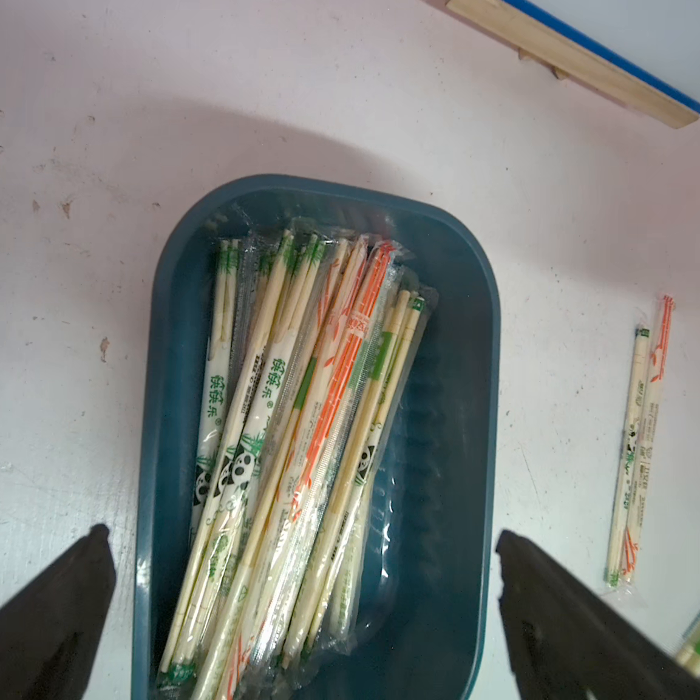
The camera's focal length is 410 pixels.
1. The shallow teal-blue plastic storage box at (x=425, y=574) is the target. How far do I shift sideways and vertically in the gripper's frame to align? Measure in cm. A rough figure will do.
7 cm to the right; 14 cm down.
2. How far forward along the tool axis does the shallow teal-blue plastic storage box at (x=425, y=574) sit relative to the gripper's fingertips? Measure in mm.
89 mm.
